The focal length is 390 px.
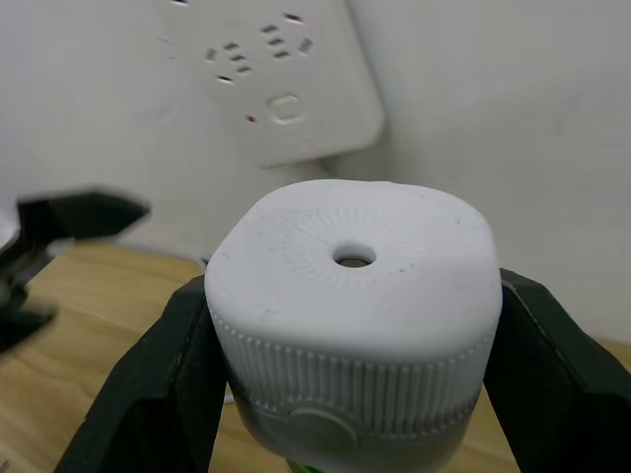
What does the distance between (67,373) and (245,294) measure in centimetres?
47.0

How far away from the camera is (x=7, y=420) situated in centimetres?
40.3

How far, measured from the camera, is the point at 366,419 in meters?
0.064

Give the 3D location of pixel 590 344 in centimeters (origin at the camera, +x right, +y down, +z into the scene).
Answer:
(4.6, 1.8, 6.3)

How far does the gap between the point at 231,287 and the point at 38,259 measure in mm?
174

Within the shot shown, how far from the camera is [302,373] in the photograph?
0.063 m

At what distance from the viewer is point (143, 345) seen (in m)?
0.066

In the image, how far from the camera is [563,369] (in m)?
0.060

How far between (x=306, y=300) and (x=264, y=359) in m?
0.012

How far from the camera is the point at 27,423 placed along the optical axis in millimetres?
393

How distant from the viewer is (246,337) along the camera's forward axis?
6.5 cm

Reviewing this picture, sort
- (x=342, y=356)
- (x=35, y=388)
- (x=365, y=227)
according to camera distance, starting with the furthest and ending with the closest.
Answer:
(x=35, y=388) → (x=365, y=227) → (x=342, y=356)

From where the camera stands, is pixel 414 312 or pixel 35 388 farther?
pixel 35 388

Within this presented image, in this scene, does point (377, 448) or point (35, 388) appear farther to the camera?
point (35, 388)

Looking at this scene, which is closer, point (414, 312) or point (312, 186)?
point (414, 312)

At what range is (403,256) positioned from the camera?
0.074m

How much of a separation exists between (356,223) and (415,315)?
1.18 inches

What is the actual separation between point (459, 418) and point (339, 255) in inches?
1.50

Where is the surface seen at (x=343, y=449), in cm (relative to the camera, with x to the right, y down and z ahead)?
(0.5, 4.0, 7.0)

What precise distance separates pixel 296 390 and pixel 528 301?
0.153 ft

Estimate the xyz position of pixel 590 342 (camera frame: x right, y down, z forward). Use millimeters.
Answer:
(46, 18, 64)

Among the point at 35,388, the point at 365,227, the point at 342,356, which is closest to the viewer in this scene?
the point at 342,356

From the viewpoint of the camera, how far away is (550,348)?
0.063m
